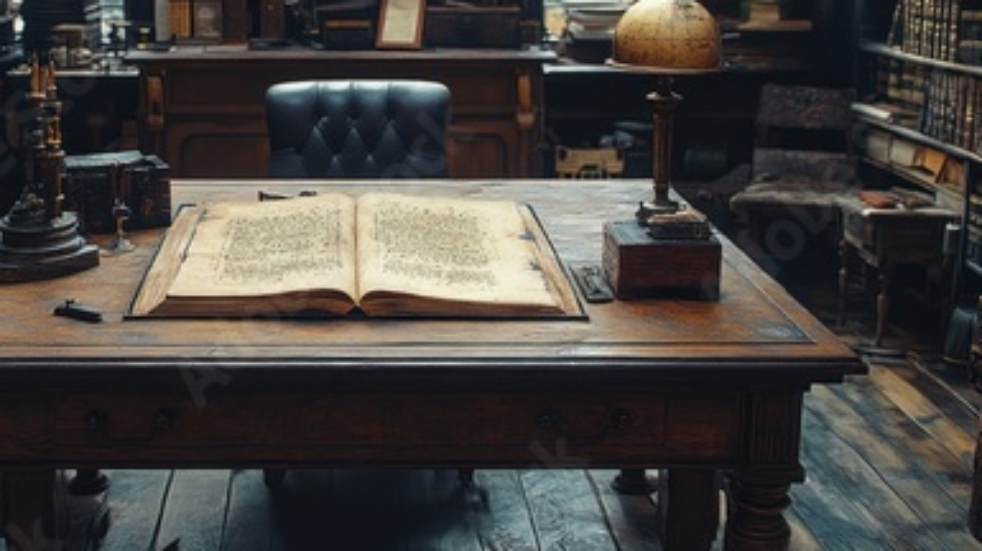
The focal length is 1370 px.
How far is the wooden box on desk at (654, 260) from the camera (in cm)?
242.6
